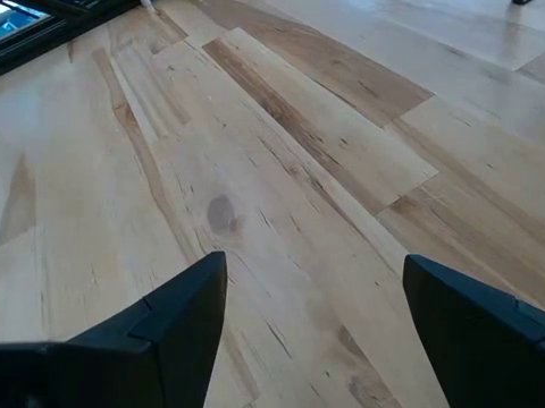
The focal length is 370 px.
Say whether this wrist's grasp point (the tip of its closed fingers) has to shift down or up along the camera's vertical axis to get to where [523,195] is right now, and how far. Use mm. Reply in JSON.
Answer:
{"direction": "up", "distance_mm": 23}

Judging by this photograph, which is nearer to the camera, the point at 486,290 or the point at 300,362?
the point at 486,290

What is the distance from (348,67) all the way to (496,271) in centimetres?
18.7

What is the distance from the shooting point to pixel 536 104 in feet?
0.650

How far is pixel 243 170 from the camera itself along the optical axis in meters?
0.239

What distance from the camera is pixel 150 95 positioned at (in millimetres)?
342

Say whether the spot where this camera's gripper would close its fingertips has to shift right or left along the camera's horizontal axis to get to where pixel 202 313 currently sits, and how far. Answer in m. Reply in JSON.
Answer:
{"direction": "left", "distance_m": 0.031}

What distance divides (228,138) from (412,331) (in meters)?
0.178

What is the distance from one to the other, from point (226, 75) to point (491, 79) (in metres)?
0.207

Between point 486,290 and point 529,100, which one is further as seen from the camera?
point 529,100

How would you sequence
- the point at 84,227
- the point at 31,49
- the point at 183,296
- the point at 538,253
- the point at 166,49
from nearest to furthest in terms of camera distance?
the point at 183,296 → the point at 538,253 → the point at 84,227 → the point at 166,49 → the point at 31,49

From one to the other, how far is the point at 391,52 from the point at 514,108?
0.340 ft

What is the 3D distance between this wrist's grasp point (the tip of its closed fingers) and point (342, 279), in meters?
0.066

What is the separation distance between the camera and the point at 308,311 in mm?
166

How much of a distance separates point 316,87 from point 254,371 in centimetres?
19.9

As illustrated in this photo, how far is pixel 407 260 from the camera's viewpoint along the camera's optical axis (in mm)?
106

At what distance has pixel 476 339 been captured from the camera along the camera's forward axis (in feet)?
0.236

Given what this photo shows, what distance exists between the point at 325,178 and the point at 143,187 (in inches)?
5.08

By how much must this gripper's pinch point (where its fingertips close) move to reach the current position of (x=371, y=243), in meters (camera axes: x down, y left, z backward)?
(0.000, -0.032, -0.069)

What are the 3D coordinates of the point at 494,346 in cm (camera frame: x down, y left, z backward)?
(2.7, -4.2, -6.7)

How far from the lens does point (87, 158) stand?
30.6cm

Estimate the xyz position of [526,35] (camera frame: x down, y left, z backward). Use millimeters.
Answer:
(-113, -171, -236)

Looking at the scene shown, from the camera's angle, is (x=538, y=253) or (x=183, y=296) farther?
(x=538, y=253)

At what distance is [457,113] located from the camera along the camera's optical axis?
212 millimetres

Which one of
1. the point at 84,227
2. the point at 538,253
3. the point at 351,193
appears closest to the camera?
the point at 538,253

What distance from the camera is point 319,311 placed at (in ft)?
0.539

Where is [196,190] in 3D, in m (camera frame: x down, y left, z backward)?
(-0.008, 0.048, -0.240)
